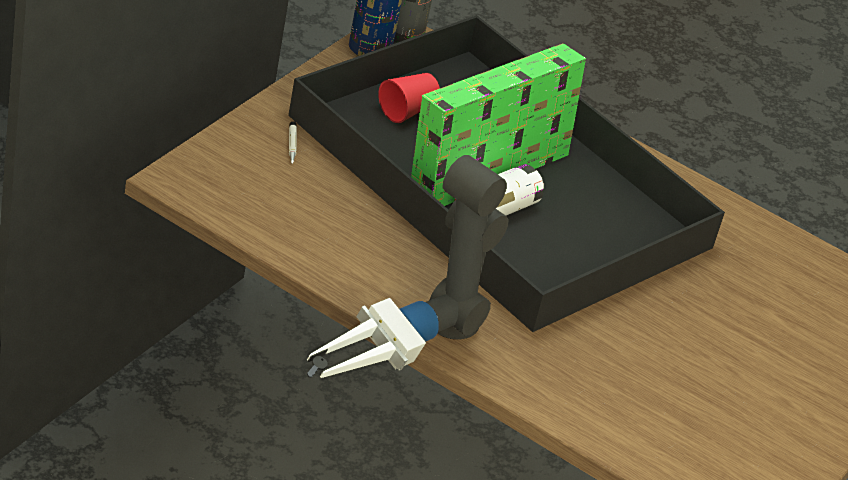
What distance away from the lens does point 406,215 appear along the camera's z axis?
3.538m

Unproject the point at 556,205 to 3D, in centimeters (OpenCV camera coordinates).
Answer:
(21.2, -5.5, 363.3)

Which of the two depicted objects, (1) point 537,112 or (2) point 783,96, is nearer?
(1) point 537,112

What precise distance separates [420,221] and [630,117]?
1.805m

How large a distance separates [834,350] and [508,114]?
2.047ft

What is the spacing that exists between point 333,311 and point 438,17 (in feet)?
7.061

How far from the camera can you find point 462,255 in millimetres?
3222

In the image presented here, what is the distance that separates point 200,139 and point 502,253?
0.519 meters

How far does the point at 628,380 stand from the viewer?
10.969ft

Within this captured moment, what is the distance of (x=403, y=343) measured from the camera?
317.2 centimetres

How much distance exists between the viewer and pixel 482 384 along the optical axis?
10.767ft

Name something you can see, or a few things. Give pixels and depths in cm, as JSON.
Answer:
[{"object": "cup", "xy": [405, 95], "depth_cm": 368.0}, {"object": "box", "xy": [500, 118], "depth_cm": 355.4}]

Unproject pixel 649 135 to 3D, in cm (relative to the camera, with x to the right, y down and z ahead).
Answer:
(51.7, -23.9, 519.3)

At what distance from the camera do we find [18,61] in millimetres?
3503

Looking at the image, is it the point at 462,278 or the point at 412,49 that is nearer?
the point at 462,278

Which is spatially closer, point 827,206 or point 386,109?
point 386,109

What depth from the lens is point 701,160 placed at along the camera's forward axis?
515.3 centimetres

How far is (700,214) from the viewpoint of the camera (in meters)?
3.612
